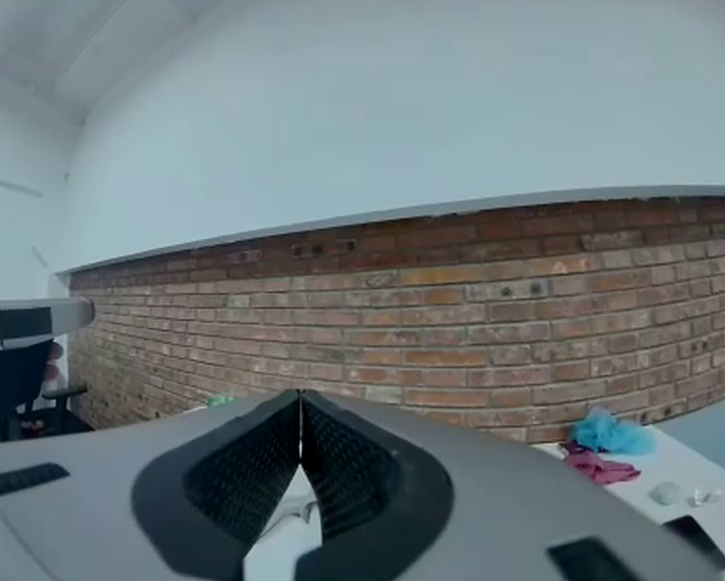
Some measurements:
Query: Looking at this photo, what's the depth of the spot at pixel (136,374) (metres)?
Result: Looks like 1.064 metres.
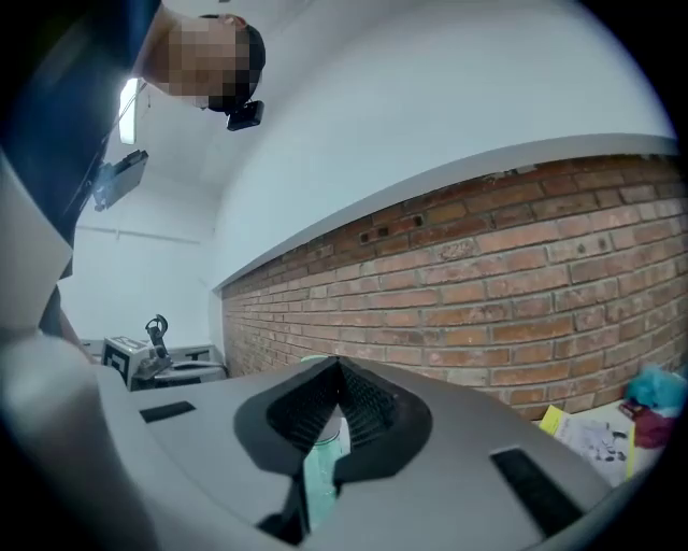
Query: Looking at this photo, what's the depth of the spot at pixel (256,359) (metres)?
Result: Looks like 1.116 metres.
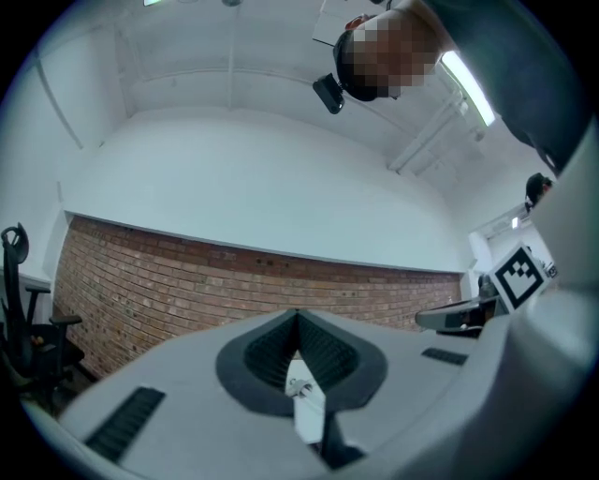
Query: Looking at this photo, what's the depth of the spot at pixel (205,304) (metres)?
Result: Looks like 0.723 metres.
